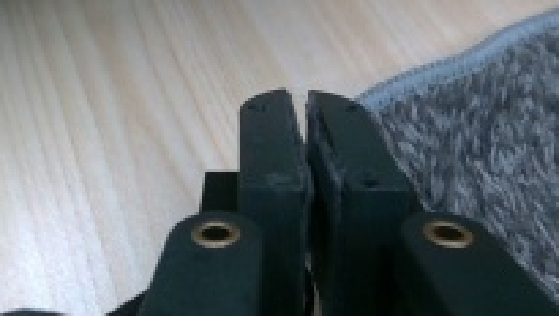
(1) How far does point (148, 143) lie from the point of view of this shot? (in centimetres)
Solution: 13.7 centimetres
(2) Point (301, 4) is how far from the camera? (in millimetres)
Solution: 156 millimetres
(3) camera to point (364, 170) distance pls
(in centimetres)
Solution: 8.0 centimetres
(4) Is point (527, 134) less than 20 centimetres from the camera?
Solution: Yep
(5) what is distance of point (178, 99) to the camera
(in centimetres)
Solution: 14.2 centimetres
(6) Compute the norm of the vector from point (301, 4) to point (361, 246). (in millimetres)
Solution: 95 millimetres
